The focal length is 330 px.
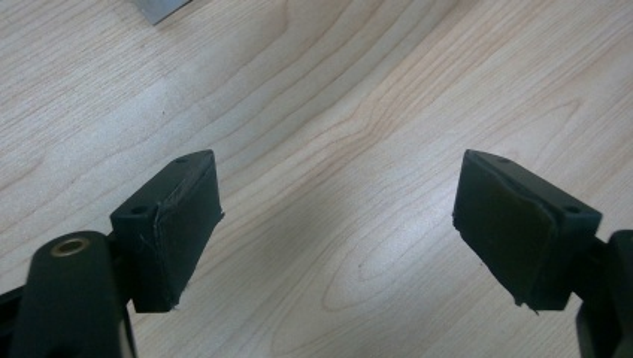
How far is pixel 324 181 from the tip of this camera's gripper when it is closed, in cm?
4.7

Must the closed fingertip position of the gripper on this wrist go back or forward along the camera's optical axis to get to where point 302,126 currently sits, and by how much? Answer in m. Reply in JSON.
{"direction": "forward", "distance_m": 0.048}

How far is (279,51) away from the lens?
6.21 inches

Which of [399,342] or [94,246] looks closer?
[94,246]

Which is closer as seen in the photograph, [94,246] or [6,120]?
[94,246]

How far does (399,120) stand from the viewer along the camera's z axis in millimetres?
161

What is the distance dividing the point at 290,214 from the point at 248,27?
93 millimetres

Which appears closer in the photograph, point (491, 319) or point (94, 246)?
point (94, 246)

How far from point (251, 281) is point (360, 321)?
0.053m

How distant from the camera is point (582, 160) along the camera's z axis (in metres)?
0.171

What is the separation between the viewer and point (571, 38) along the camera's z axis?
17.8 cm

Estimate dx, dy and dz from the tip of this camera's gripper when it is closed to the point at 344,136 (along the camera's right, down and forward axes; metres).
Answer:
(0.009, -0.016, 0.050)

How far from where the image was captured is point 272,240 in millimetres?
149

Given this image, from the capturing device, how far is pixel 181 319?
0.141 meters

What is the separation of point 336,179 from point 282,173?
0.026 m

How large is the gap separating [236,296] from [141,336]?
0.043 meters

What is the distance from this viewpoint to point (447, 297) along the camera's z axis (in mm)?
155

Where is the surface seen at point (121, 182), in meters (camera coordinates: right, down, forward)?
(-0.087, 0.002, 0.144)

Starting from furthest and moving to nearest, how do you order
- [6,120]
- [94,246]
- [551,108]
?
[551,108] → [6,120] → [94,246]

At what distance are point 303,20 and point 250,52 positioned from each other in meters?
0.032

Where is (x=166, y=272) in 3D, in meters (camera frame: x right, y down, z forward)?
(-0.034, 0.021, 0.074)

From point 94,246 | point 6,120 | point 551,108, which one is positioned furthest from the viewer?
point 551,108

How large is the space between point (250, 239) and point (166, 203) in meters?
0.076

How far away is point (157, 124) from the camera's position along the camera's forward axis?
0.148 metres

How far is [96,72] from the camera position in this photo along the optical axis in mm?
147

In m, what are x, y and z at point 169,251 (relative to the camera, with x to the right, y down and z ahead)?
(-0.034, 0.017, 0.075)

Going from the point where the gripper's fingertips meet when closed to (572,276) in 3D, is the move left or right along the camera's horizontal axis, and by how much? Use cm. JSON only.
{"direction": "right", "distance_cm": 4.4}
